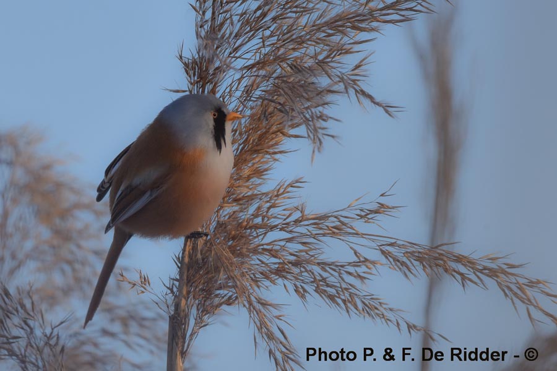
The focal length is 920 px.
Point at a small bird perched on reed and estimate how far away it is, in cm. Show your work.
Pixel: (167, 177)
Opposite edges: (83, 326), (221, 101)
Apparent size = √((221 - 83)² + (326 - 101)²) = 264 px
Actual size ≈ 11.5 cm
Depth = focal length × actual size / apparent size = 920 × 11.5 / 264 = 40.1 cm
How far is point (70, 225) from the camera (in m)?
0.496
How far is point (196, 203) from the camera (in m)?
0.386
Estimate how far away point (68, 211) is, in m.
0.499
